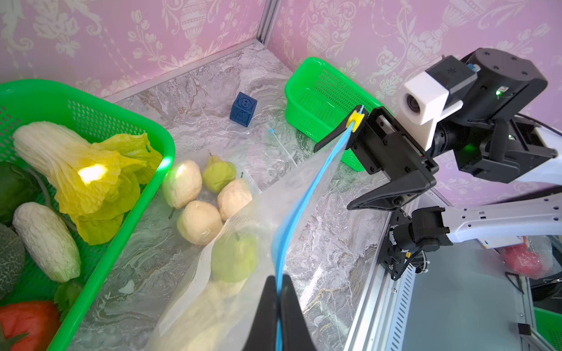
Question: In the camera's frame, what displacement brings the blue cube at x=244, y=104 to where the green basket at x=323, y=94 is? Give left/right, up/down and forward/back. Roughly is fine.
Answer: Right by 251 mm, up by 99 mm, forward by 201 mm.

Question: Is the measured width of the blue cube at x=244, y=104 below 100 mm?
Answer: Yes.

